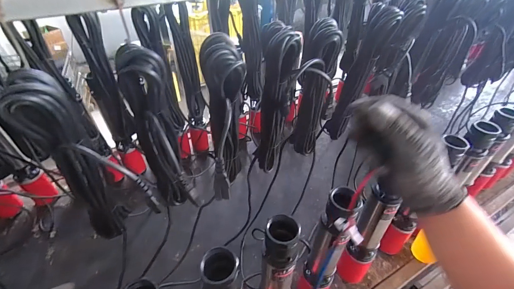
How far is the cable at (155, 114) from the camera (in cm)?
43.4
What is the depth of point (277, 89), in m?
0.489
